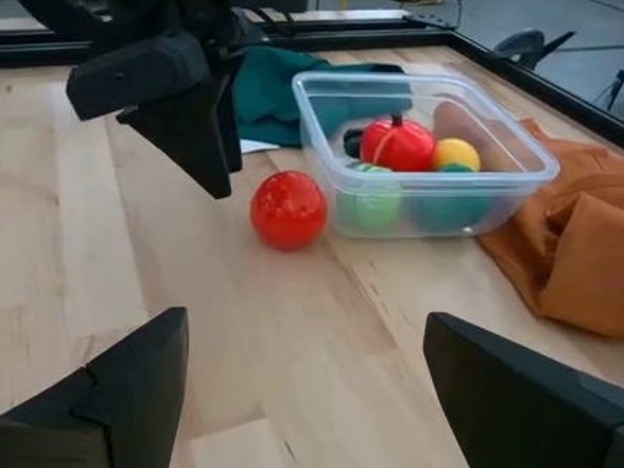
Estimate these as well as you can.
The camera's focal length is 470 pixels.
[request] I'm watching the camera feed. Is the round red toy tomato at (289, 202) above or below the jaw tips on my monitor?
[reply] Above
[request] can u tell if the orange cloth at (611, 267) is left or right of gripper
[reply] Right
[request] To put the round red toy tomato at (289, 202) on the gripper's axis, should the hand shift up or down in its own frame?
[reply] Down
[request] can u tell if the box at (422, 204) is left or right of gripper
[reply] Right
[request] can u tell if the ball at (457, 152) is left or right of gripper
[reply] Right
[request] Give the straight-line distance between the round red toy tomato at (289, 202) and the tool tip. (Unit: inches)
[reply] 8.6in
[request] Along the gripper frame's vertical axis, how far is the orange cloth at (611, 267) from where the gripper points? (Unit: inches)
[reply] Down 2.1in
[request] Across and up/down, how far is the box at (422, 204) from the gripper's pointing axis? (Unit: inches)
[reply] Right 4.0in, down 1.1in
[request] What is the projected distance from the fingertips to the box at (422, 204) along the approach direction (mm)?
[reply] 221mm
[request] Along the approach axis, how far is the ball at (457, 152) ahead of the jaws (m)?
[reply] 0.293m
